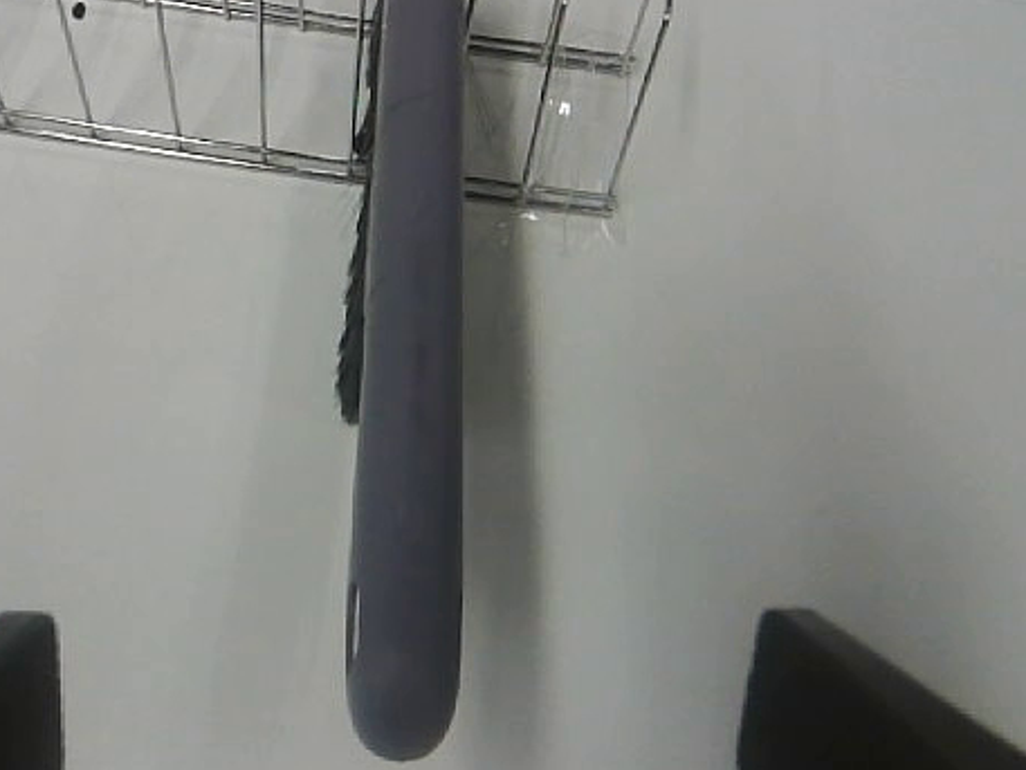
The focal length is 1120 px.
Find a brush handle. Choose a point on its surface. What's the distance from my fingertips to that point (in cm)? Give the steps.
Where the fingertips would meet: at (404, 690), depth ≈ 12.0 cm
Brush handle: at (405, 596), depth ≈ 25.5 cm
Ahead = object depth - fingertip depth = 25.5 - 12.0 = 13.5 cm
Right of the fingertips ≈ 0.0 cm
Down from the fingertips ≈ 1.4 cm
Total distance = √(ahead² + right² + down²) = √(13.5² + 0.0² + 1.4²) = 13.6 cm
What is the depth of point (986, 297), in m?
0.465
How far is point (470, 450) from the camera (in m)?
0.423
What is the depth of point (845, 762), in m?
0.098
